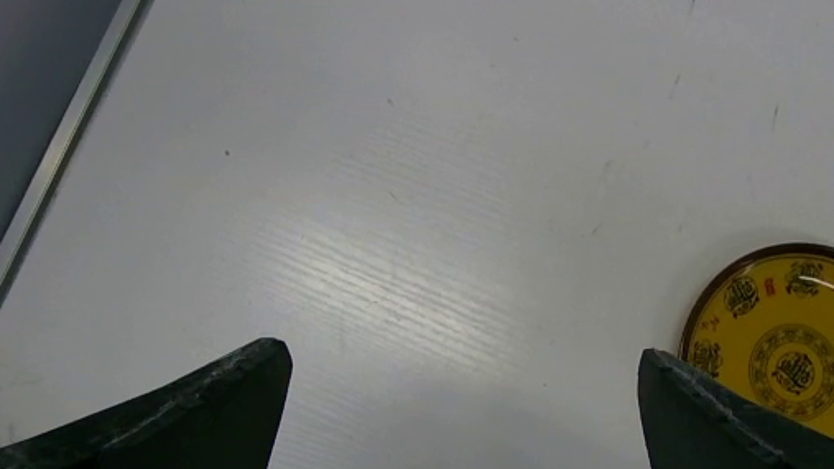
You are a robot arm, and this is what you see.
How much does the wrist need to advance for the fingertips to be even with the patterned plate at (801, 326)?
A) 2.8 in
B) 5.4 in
B
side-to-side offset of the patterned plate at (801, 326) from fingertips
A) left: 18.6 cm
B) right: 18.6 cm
B
